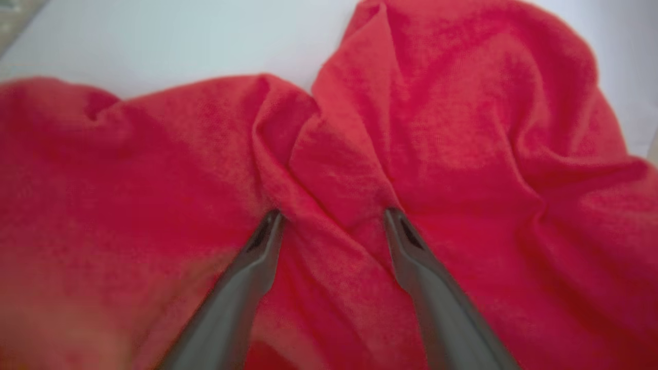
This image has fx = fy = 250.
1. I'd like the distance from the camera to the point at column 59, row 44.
10 cm
